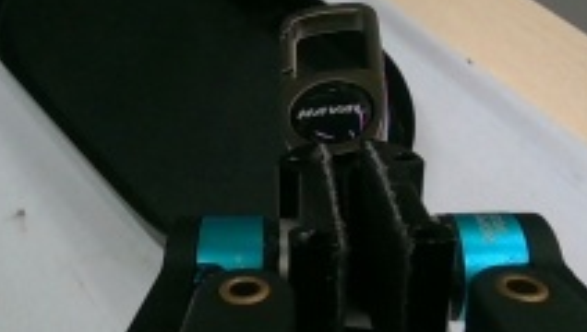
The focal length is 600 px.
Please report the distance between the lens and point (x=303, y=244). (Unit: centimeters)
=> 8.3 cm
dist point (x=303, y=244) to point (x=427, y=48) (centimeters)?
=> 29.5 cm
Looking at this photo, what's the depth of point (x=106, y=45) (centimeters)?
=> 36.2 cm
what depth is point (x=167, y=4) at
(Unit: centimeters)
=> 37.7 cm
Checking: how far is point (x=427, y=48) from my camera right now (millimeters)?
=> 356 mm
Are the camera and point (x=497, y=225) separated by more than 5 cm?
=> yes
